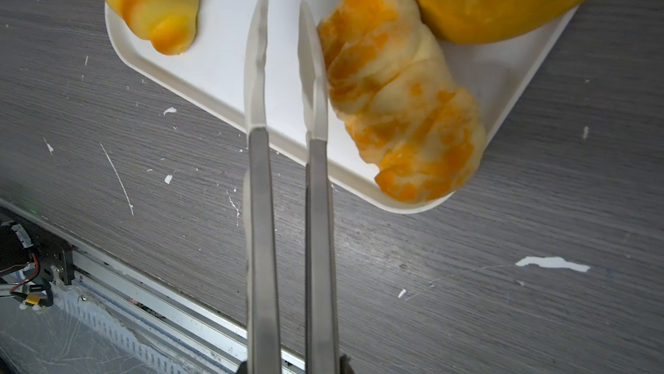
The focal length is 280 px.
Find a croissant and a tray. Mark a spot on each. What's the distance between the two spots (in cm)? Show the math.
Croissant: pixel (409, 115), depth ≈ 14.0 cm
Tray: pixel (203, 75), depth ≈ 23.0 cm
Difference in the image plane ≈ 14.6 cm
Depth difference = 23.0 − 14.0 = 9.0 cm
Straight-line distance = √(difference in the image plane² + depth difference²) = √(14.6² + 9.0²) = 17.2 cm
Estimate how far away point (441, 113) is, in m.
0.136
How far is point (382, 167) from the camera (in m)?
0.158
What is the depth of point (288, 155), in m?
0.212
